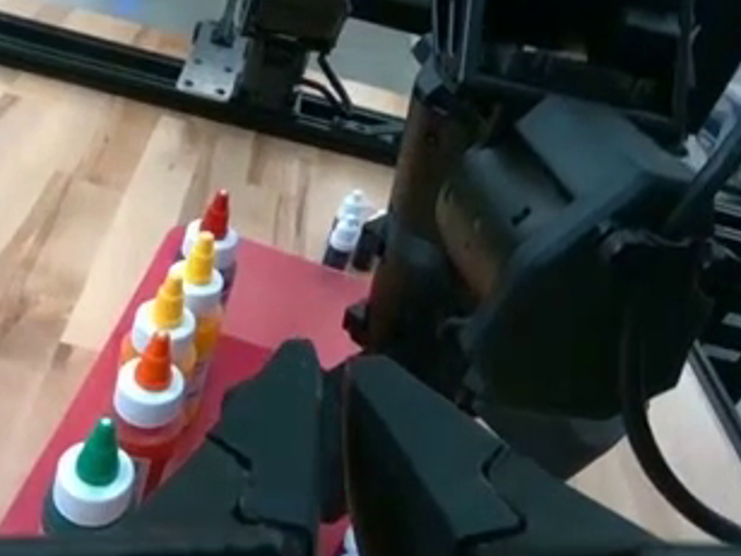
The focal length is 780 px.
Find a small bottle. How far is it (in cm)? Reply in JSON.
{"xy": [87, 501], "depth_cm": 26.4}
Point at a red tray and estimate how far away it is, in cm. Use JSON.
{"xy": [265, 318], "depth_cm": 50.8}
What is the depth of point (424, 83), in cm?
26.2
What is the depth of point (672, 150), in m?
0.228
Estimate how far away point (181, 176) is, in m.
0.629
